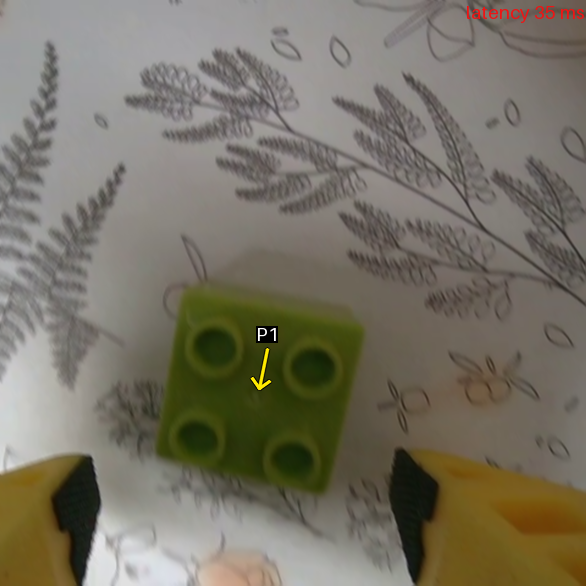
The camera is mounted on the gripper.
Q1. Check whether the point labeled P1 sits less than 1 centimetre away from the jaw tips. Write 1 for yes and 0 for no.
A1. 0

